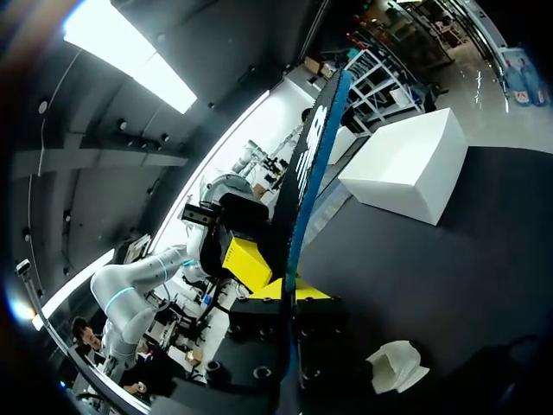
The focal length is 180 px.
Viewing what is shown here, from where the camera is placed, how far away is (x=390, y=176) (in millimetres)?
374

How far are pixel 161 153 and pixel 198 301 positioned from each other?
438.3 centimetres

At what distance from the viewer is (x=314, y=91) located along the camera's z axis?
4052 mm

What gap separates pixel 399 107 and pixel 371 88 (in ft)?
2.87

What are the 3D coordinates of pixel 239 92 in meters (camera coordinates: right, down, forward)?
(-1.295, -3.131, 3.866)

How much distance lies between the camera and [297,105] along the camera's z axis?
13.788 feet

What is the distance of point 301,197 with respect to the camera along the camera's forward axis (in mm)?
90

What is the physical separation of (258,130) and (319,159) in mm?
4768

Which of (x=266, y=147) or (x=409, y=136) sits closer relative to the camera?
(x=409, y=136)

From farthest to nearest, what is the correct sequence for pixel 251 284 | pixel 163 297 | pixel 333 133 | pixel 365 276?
pixel 163 297 > pixel 365 276 > pixel 251 284 > pixel 333 133

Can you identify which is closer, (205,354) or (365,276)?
(365,276)

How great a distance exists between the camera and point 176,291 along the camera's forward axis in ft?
15.21

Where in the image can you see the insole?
(315, 148)

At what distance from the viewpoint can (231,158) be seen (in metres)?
4.37

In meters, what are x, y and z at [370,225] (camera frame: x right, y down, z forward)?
(0.262, 0.040, 0.548)

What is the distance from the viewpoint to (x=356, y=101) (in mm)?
3595

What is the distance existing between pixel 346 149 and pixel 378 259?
1.09 metres

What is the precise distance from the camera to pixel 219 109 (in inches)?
154.00
